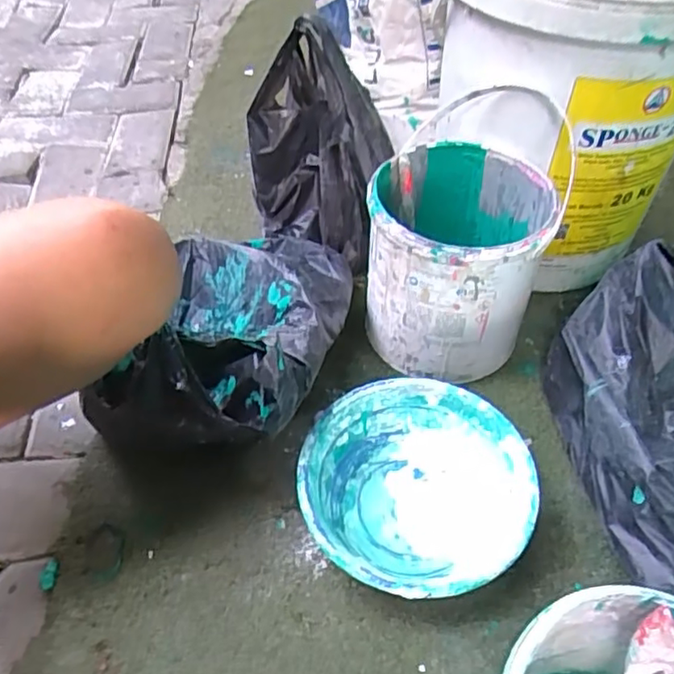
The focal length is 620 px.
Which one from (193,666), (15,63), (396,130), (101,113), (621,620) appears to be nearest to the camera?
(621,620)

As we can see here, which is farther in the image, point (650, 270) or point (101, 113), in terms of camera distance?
point (101, 113)

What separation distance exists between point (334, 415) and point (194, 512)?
0.534 ft

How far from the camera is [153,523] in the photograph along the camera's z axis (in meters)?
0.585

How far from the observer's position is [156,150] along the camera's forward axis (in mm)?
1024

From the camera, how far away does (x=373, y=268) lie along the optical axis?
637 millimetres

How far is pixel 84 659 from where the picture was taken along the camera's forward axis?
503 mm

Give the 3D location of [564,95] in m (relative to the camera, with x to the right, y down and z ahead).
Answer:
(0.209, -0.222, 0.569)

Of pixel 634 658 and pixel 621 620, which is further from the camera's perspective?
pixel 621 620

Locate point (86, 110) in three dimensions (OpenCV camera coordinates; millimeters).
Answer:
(-453, -409, 1121)

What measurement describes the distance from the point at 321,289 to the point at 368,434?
0.495ft

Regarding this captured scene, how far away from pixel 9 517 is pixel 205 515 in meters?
0.195

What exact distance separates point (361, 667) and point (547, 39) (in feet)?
1.800

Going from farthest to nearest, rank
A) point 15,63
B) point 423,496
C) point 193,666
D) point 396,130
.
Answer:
1. point 15,63
2. point 396,130
3. point 423,496
4. point 193,666

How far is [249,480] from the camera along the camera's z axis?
23.79 inches

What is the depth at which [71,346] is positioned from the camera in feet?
1.267

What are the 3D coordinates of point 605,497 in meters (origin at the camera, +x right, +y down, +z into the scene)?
(0.219, 0.131, 0.505)

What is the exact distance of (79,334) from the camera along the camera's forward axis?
1.261 ft

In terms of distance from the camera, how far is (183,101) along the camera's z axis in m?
1.143

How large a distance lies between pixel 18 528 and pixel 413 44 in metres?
0.715

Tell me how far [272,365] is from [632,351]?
0.315m

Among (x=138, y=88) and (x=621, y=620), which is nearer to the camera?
(x=621, y=620)

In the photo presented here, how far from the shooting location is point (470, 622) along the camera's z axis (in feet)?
1.685
